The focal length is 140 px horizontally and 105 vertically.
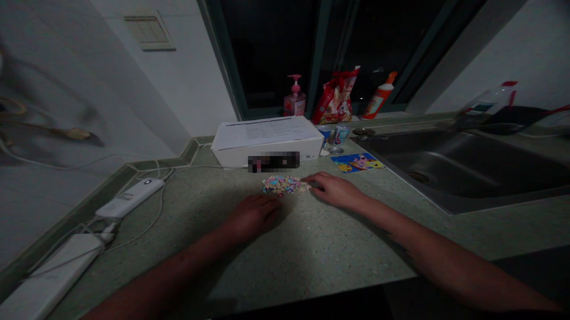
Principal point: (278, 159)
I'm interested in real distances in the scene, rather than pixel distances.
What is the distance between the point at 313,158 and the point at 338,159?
0.308ft

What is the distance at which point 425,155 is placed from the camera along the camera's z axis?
703 mm

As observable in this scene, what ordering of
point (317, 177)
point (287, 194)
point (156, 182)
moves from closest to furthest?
point (317, 177)
point (287, 194)
point (156, 182)

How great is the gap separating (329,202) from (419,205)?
0.24 m

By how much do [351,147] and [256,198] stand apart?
1.528ft

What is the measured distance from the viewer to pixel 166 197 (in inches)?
16.09

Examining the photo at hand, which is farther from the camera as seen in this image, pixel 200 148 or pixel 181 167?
pixel 200 148

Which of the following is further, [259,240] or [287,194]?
[287,194]

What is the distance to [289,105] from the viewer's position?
574 mm

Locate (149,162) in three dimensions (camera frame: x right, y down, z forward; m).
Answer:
(-0.506, 0.018, 0.543)

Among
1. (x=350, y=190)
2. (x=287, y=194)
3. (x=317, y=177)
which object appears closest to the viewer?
(x=350, y=190)

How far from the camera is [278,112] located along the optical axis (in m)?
0.71

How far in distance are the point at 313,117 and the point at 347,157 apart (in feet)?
1.12

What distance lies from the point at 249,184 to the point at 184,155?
0.30 m

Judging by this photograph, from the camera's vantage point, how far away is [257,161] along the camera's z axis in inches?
17.61

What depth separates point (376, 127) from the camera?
668 millimetres

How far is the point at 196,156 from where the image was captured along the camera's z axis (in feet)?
1.87

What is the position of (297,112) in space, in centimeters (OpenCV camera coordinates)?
(8.8, -27.0, 59.7)

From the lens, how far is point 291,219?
1.079 feet

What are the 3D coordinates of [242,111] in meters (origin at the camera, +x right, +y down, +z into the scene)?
(-0.165, -0.302, 0.656)

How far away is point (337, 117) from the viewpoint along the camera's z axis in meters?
0.60

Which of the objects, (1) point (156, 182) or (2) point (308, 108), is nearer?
(1) point (156, 182)

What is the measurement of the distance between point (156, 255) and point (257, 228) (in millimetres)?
218
